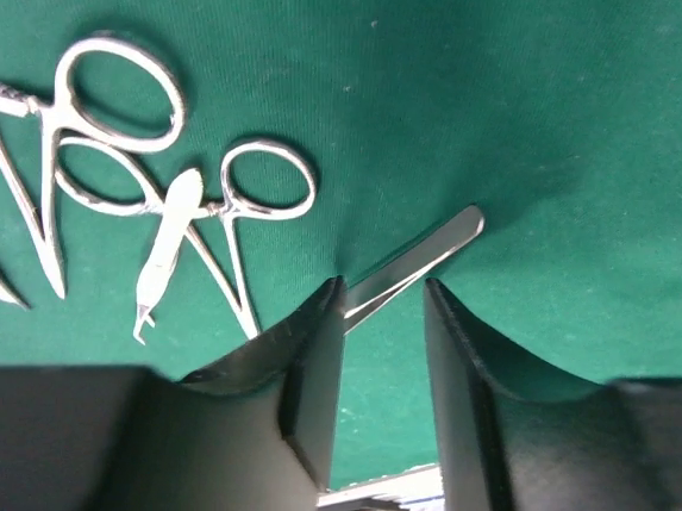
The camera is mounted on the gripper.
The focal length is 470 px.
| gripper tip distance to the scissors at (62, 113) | 9.5 centimetres |
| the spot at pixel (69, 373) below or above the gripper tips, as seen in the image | below |
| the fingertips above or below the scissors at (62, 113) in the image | below |
